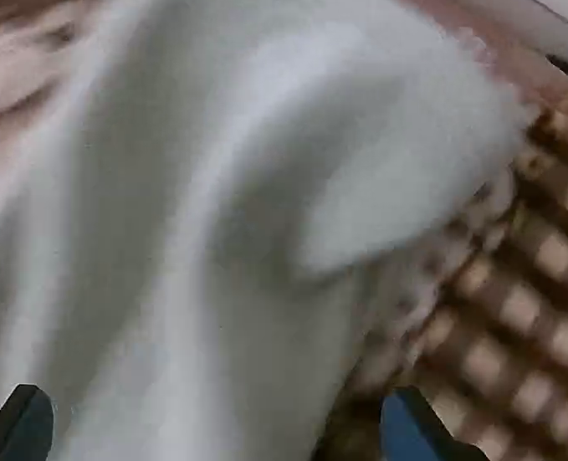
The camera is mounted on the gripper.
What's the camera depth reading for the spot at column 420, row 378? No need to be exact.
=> 14 cm.
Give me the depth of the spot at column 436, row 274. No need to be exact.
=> 14 cm.
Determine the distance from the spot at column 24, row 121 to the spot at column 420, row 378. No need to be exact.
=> 14 cm.
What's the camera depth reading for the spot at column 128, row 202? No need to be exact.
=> 14 cm.
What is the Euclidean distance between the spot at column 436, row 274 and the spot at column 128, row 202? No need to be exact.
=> 9 cm.
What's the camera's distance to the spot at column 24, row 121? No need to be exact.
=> 14 cm.
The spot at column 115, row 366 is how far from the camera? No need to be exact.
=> 13 cm.
